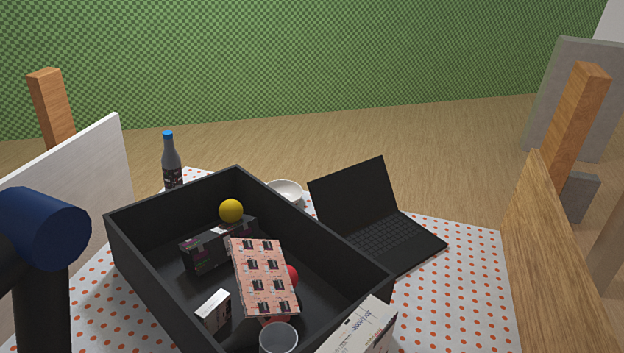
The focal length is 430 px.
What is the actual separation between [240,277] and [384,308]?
0.343 m

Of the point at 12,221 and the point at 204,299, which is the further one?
the point at 204,299

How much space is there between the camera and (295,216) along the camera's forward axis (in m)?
1.136

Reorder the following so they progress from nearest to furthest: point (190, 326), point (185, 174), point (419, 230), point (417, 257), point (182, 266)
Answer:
point (190, 326) → point (182, 266) → point (417, 257) → point (419, 230) → point (185, 174)

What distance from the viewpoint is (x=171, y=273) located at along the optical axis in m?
1.123

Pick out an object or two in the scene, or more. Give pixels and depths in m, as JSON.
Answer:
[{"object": "laptop", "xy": [372, 216], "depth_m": 1.354}, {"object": "bottle", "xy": [171, 162], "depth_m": 1.326}, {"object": "ball", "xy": [230, 210], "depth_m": 1.151}, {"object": "book", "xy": [263, 278], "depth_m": 0.938}]

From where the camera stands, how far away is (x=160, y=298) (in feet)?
3.000

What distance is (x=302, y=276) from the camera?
1146 millimetres

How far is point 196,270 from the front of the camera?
1081mm

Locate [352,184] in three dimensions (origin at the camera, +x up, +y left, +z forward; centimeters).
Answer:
(-2.4, -12.7, 132.3)

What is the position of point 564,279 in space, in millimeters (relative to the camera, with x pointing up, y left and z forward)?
(-207, -505, 854)

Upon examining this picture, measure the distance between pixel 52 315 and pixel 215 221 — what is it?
724mm

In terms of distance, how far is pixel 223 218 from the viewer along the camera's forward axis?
1.163 m

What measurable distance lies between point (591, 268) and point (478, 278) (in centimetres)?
129.6

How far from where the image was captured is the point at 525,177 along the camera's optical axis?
4.010ft

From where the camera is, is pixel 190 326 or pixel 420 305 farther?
pixel 420 305

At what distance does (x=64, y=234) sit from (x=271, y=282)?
0.478m

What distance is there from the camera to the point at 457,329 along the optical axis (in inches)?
40.79
